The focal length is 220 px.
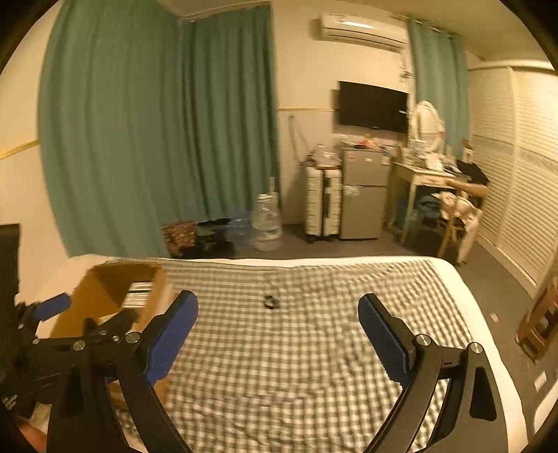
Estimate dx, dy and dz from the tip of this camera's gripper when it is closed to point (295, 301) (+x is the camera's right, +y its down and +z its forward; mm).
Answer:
(38, 118, 341)

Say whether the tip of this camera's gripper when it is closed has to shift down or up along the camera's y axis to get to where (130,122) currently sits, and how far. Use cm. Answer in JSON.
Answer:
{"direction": "up", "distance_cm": 74.7}

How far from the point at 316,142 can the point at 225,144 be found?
0.866m

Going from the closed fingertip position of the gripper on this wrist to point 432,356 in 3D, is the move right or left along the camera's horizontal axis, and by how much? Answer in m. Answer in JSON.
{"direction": "right", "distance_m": 0.061}

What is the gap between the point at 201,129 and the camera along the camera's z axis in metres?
1.832

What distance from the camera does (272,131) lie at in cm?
182.8

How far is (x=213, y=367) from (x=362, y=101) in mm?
2089

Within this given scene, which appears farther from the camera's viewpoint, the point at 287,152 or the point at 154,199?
the point at 287,152

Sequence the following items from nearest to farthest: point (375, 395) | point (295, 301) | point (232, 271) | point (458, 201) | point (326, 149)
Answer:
1. point (375, 395)
2. point (295, 301)
3. point (232, 271)
4. point (458, 201)
5. point (326, 149)

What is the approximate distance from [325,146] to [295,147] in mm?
279

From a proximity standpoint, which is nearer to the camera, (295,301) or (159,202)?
(295,301)

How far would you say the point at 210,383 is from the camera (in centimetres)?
29.8

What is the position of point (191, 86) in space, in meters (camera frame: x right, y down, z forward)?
(-0.853, -1.445, 1.625)

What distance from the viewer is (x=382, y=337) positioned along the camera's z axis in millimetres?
87

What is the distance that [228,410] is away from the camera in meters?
0.250

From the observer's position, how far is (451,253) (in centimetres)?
136.6

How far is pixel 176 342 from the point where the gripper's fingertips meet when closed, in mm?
69

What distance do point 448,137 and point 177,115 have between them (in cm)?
272.9

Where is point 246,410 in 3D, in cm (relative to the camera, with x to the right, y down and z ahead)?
(-5.2, 28.2, 25.3)

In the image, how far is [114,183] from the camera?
93.7 centimetres

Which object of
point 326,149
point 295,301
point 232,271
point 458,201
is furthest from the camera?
point 326,149

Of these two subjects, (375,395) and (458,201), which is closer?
(375,395)

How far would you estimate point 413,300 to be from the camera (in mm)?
421

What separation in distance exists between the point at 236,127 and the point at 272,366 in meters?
2.002

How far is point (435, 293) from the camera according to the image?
425mm

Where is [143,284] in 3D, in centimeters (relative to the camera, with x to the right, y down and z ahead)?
(-29.5, 11.1, 39.3)

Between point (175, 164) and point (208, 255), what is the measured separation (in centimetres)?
89.0
